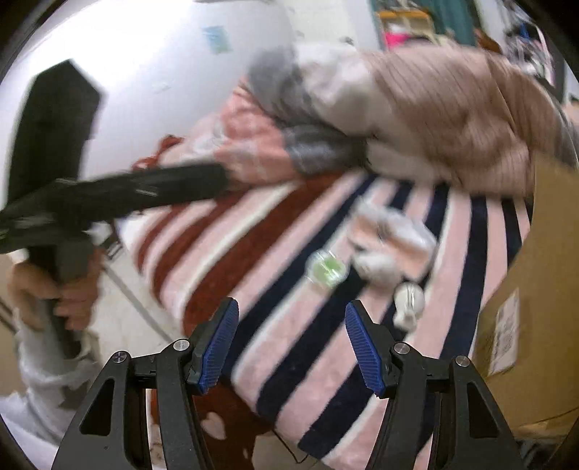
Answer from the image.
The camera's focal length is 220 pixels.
Pick the nearer of point (300, 131) and point (202, 196).
A) point (300, 131) B) point (202, 196)

B)

So is point (196, 118) further from the camera than 4600 millimetres, would you say?
A) No B) Yes

A)

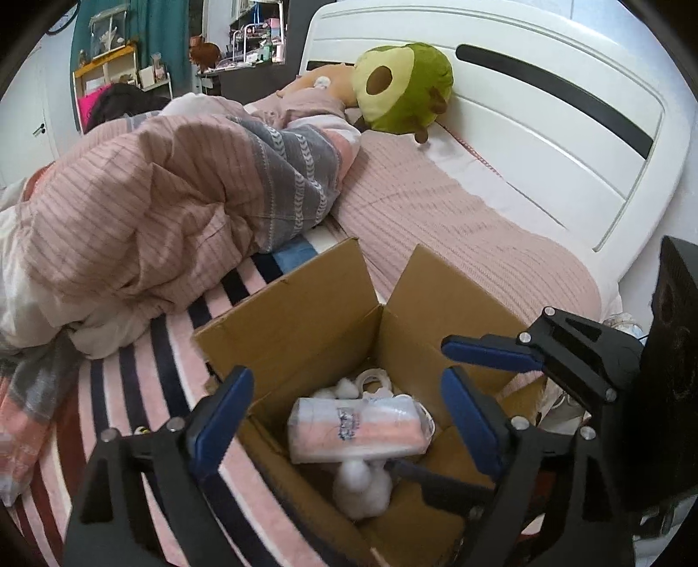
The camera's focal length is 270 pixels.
Pick the nearer of point (454, 249) and point (343, 300).
A) point (343, 300) B) point (454, 249)

A)

So is point (359, 87) further from the camera than 990 millimetres, would you say?
A) Yes B) No

B)

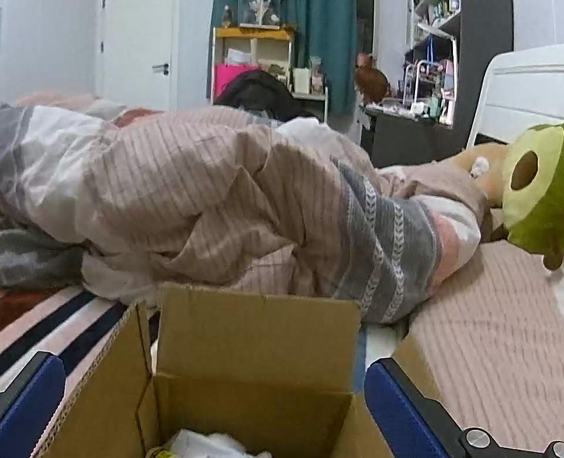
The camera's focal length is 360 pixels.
Pick the nearer of point (44, 219) and point (468, 163).
A) point (468, 163) B) point (44, 219)

B)

So is point (236, 242) further from the camera than 300 millimetres, would you say?
A) No B) Yes

B)

